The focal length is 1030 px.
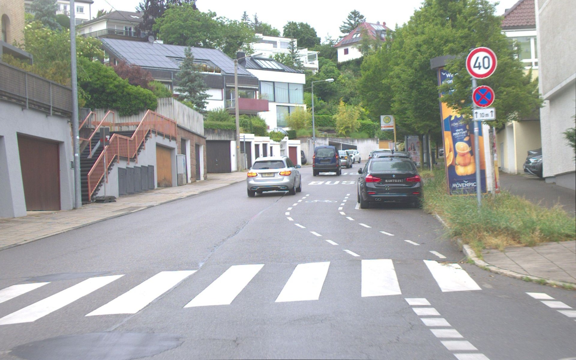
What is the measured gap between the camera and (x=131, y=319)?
11.0m

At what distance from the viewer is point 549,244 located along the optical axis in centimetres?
1723

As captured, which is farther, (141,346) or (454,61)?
(454,61)

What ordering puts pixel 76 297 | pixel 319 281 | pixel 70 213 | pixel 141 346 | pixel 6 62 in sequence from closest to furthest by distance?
pixel 141 346 < pixel 76 297 < pixel 319 281 < pixel 6 62 < pixel 70 213

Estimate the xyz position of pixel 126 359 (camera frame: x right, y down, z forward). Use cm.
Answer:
(-137, 156, 878)

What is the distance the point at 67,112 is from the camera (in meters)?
33.3

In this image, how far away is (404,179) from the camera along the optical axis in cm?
2852

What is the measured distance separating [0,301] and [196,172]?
139ft

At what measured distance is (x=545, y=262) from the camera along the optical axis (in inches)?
614

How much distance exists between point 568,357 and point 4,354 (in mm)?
4899

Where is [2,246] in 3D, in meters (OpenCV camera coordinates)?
(-5.88, 1.44, 21.29)

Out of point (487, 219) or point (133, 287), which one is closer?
point (133, 287)

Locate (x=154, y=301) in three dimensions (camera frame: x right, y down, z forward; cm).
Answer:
(-158, 150, 1238)

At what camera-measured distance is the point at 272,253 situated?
58.9ft

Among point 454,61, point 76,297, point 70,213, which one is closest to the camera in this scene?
point 76,297

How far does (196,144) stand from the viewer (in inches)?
2192

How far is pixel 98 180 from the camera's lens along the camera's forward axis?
35918 millimetres

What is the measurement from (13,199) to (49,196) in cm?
344

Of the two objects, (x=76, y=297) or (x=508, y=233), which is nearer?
(x=76, y=297)

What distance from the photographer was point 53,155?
106 feet

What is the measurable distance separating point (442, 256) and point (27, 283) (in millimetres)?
6924

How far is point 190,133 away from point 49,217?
2480 cm

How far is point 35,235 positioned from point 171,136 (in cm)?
2503
